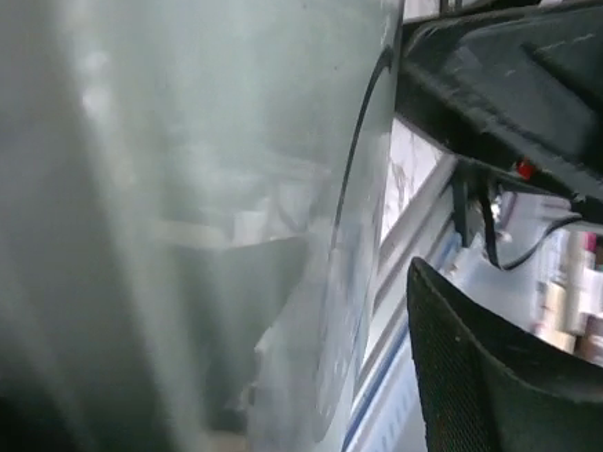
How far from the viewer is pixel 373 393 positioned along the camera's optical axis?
30.7 centimetres

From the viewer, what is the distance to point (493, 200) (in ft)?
1.496

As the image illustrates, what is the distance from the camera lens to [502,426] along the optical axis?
7.1cm

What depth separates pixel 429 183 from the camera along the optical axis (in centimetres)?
35.2

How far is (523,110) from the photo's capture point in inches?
6.15

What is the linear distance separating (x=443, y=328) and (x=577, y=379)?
1.42 inches

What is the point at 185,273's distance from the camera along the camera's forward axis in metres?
0.131

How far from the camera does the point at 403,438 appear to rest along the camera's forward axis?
36.6 centimetres

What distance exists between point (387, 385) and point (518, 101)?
21.6 cm

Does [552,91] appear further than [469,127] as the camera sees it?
No

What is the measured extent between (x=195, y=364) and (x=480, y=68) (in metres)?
0.110

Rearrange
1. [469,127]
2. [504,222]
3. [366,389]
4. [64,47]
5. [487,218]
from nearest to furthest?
[64,47], [469,127], [366,389], [487,218], [504,222]

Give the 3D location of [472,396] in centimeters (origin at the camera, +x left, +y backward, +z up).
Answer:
(-2.7, -8.5, -2.7)

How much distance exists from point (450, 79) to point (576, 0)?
1.84 inches

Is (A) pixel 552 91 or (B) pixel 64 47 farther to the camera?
(A) pixel 552 91

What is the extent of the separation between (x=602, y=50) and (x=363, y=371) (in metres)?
0.199

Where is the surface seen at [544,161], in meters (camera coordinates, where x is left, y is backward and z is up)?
(-0.076, -0.165, 0.020)

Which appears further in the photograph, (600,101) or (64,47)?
(600,101)

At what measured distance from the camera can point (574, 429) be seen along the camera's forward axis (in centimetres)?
5.1

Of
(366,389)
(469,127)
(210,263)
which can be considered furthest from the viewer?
(366,389)

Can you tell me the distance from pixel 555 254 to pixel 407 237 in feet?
3.022

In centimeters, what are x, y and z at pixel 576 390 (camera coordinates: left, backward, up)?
(-3.2, -6.2, -1.9)

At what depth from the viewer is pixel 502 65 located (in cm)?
15.1
